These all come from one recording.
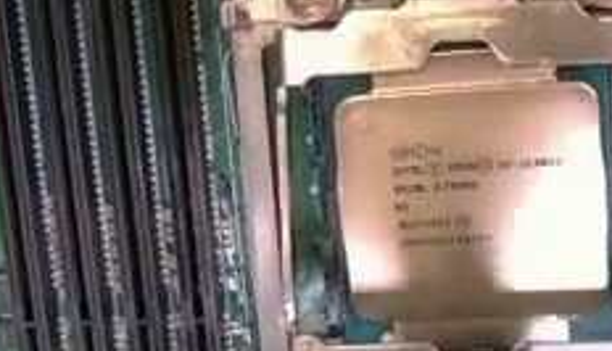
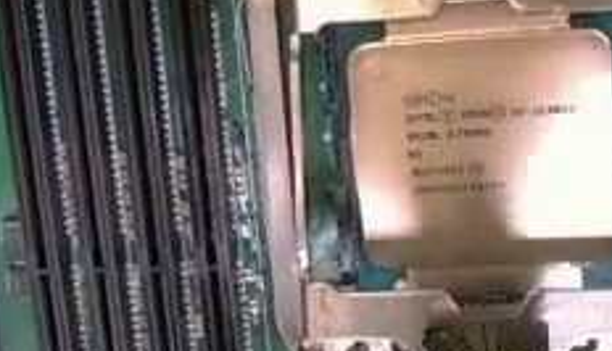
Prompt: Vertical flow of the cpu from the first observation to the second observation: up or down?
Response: up

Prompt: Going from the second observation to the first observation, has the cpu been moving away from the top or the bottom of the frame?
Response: the top

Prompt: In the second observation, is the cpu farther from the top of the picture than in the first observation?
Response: no

